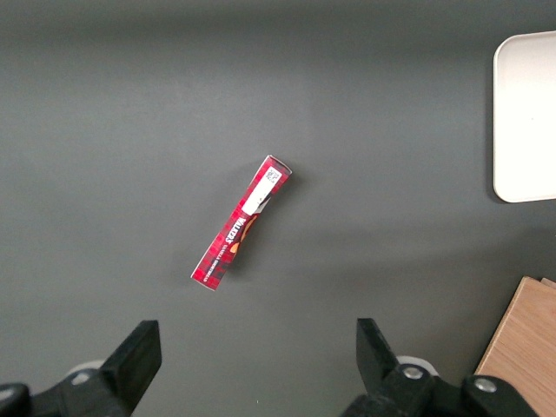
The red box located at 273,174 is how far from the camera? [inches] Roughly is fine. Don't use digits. nineteen inches
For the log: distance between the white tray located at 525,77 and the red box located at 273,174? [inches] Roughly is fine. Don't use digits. seventeen inches
